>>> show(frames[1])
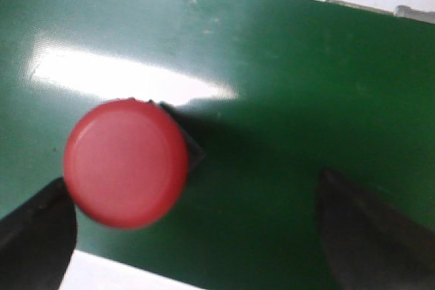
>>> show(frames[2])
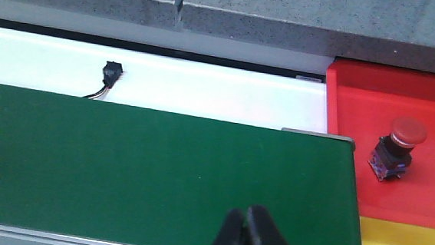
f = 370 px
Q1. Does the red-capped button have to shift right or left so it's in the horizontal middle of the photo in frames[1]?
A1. right

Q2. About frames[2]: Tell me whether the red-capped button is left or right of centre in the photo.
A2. right

